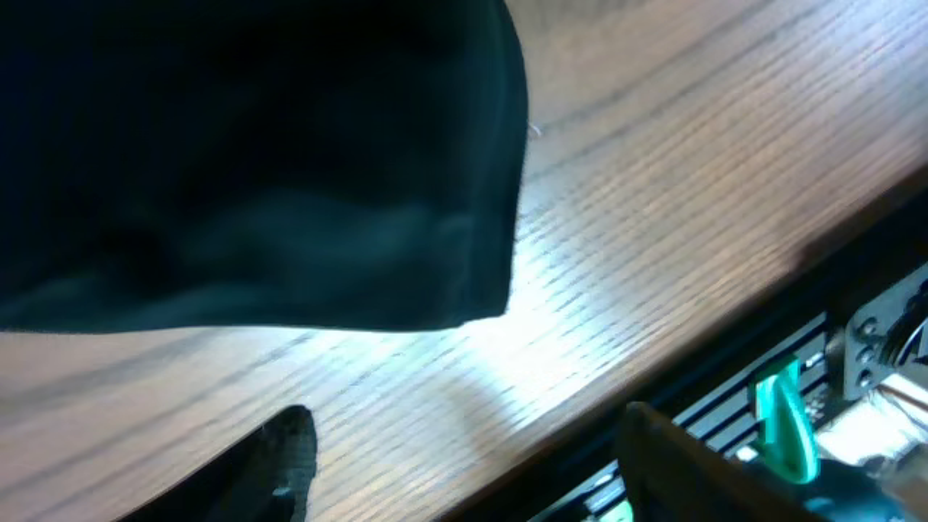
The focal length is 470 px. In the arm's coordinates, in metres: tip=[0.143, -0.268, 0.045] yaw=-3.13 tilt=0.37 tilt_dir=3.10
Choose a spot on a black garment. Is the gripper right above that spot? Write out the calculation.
Black garment: pixel (263, 150)
Going straight down, the gripper lands at: (399, 297)
Offset right in the picture ≈ -0.029 m
Offset up in the picture ≈ 0.045 m
Picture right, in the arm's axes = (cos(yaw), sin(yaw)) = (cos(-3.13), sin(-3.13)) = (-1.000, -0.012)
Picture up, in the arm's axes = (-sin(yaw), cos(yaw)) = (0.012, -1.000)
Move = offset right × picture right + offset up × picture up = -0.029 × (-1.000, -0.012) + 0.045 × (0.012, -1.000) = (0.030, -0.045) m
Target = tip + move = (0.143, -0.268) + (0.030, -0.045) = (0.173, -0.313) m
Length of the move = √(0.030² + (-0.045)²) = 0.054 m
Lined up (within 0.02 m)? 0.054 ≥ 0.02, so no
